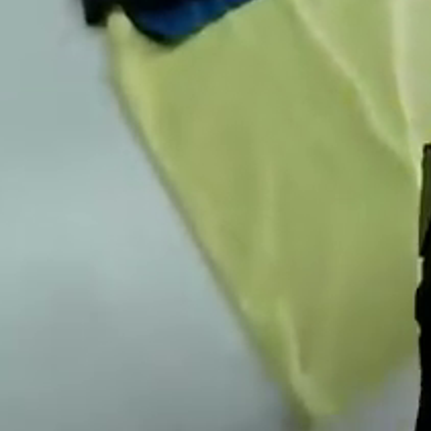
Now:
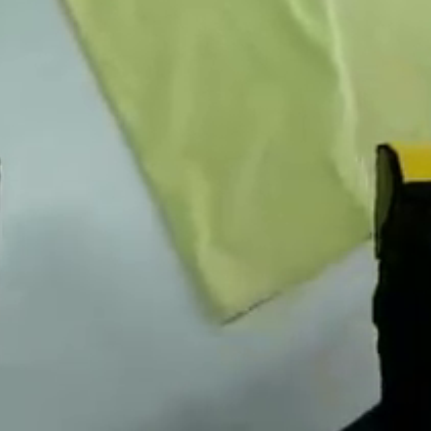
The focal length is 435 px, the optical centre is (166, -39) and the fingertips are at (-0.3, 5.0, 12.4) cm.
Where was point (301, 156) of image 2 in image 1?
[381, 264]
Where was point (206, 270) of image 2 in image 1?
[296, 389]
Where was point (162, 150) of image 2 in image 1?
[251, 283]
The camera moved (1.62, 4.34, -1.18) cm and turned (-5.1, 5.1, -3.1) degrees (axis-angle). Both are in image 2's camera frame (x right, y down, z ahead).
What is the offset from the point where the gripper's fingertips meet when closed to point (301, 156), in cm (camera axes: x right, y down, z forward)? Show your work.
Same point in image 1: (381, 264)
Lens distortion: too large to triangulate
Estimated depth ≈ 16.5 cm
Right of the camera ≈ 5.7 cm
Down from the camera ≈ 8.3 cm
From the fingertips = (right, down, depth) - fingertips = (5.7, 8.3, 16.5) - (-0.3, 5.0, 12.4) = (6.0, 3.3, 4.1) cm
Would the fingertips close on that exact spot? no
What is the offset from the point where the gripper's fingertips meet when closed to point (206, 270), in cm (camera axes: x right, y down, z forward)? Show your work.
Same point in image 1: (296, 389)
Lens distortion: too large to triangulate
Estimated depth ≈ 13.0 cm
Right of the camera ≈ 1.5 cm
Down from the camera ≈ 11.4 cm
From the fingertips = (right, down, depth) - fingertips = (1.5, 11.4, 13.0) - (-0.3, 5.0, 12.4) = (1.8, 6.4, 0.6) cm
Would the fingertips close on that exact spot? no
